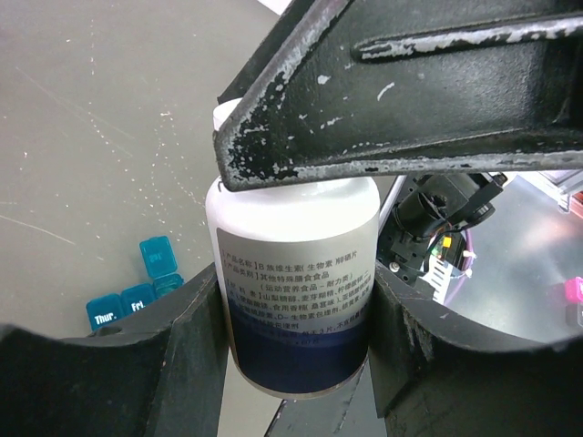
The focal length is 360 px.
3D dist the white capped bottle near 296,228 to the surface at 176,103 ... 46 cm
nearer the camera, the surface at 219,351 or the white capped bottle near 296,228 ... The white capped bottle near 296,228
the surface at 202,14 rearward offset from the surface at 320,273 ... 49 cm
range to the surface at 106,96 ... 45 cm
